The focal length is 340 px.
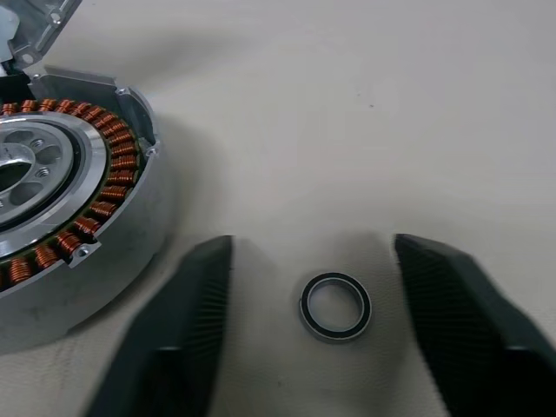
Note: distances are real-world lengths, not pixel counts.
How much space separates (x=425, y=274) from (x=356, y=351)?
0.094 feet

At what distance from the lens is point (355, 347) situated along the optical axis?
0.303 feet

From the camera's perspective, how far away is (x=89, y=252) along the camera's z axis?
0.086 m

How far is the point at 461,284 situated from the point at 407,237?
0.024 meters

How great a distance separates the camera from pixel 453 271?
0.072 meters

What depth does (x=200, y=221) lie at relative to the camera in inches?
4.58

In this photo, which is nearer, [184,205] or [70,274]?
[70,274]

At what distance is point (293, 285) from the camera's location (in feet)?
0.338

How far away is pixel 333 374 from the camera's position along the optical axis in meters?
0.089

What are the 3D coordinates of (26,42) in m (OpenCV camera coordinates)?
(-0.085, -0.058, 0.117)

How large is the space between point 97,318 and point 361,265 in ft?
0.262

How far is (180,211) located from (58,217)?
1.48 inches

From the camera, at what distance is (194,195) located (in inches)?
4.83

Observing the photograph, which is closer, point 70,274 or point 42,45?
point 70,274

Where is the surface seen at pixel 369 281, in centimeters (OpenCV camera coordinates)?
(2.9, 2.2, 10.3)

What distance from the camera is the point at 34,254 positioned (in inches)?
3.44
